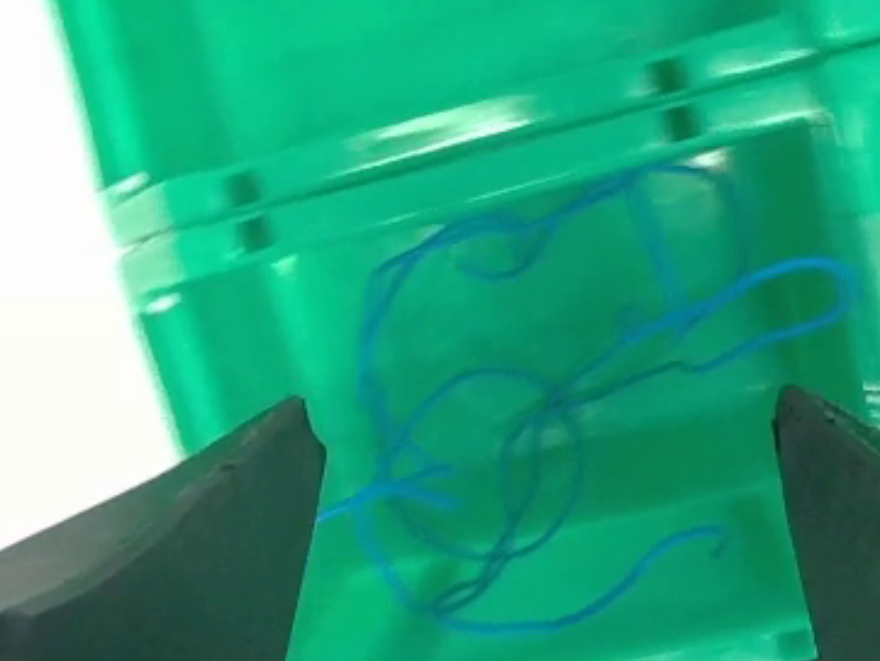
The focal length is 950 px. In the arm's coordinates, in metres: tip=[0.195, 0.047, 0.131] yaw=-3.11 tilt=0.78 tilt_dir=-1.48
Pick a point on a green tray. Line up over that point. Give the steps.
Green tray: at (249, 306)
Spot straight below the gripper: (574, 312)
Error right in the picture: about -0.088 m
Error up in the picture: about 0.003 m
Picture right, in the arm's axes = (cos(yaw), sin(yaw)) = (cos(-3.11), sin(-3.11)) = (-1.000, -0.032)
Picture up, in the arm's axes = (-sin(yaw), cos(yaw)) = (0.032, -1.000)
Move = error right * picture right + error up * picture up = -0.088 * (-1.000, -0.032) + 0.003 * (0.032, -1.000) = (0.088, 0.000) m
New position = tip + move = (0.195, 0.047) + (0.088, 0.000) = (0.283, 0.047) m
Length of the move = sqrt(0.088^2 + 0.000^2) = 0.088 m
Already lined up (within 0.02 m)? 0.088 >= 0.02, so no
